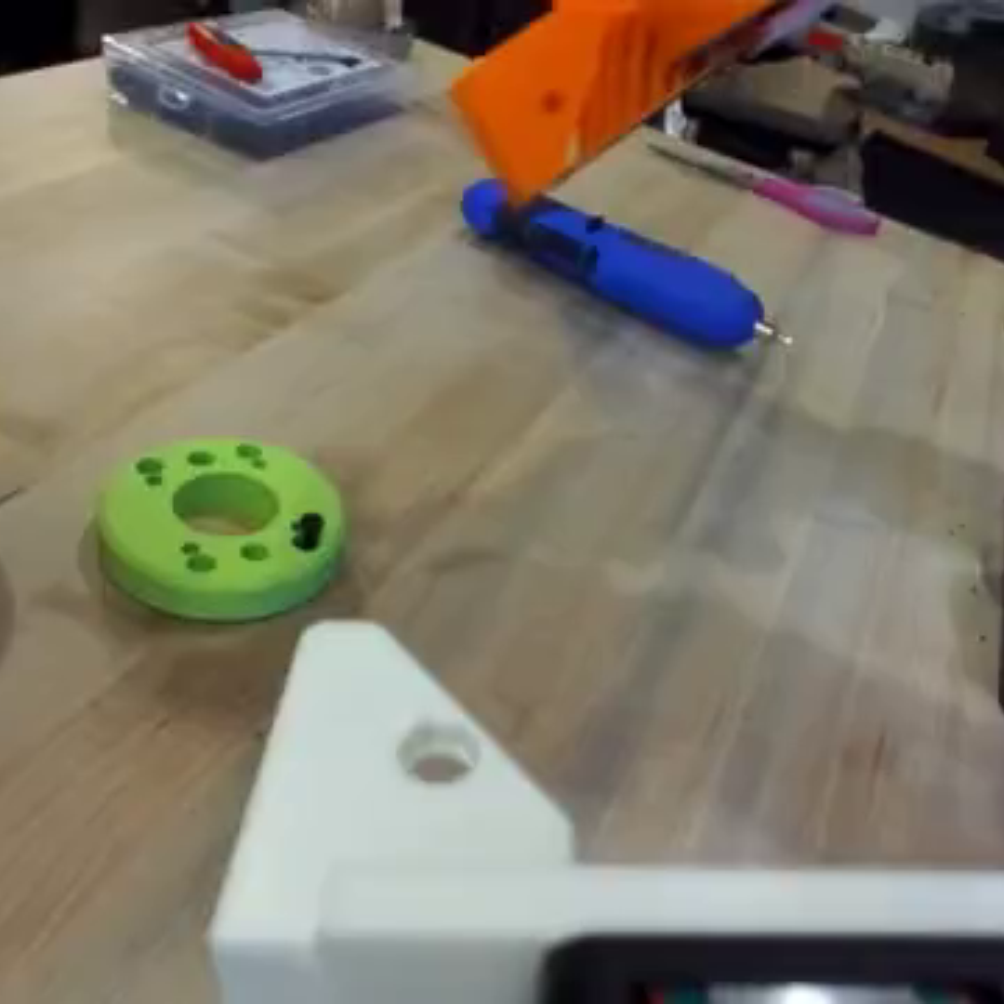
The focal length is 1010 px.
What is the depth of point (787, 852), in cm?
34.5
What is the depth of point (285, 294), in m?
0.550
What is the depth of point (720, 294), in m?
0.598
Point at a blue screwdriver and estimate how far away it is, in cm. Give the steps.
Position in the image: (617, 257)
Endpoints: (465, 189), (758, 331)
Span in pixels = √((758 − 465)² + (331 − 189)²) = 326 px
Real span ≈ 21.1 cm
Distance from the camera = focal length × real span ÷ span in pixels = 1010 × 21.1 ÷ 326 = 65.4 cm
